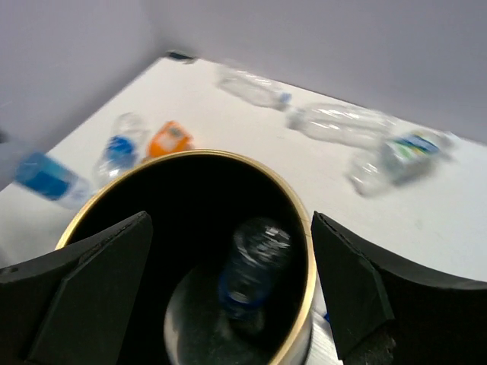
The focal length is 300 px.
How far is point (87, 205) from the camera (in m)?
0.28
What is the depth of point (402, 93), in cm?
59.5
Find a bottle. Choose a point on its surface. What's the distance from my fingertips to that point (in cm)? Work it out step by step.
Where the fingertips would meet: pixel (231, 220), depth ≈ 14.9 cm
Bottle: pixel (351, 125), depth ≈ 64.9 cm
Forward = object depth - fingertip depth = 64.9 - 14.9 = 50.0 cm
Right of the fingertips ≈ 24.1 cm
Down from the fingertips ≈ -15.0 cm
Straight-line distance = sqrt(forward^2 + right^2 + down^2) = sqrt(50.0^2 + 24.1^2 + (-15.0)^2) = 57.5 cm
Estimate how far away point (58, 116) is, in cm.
78.0
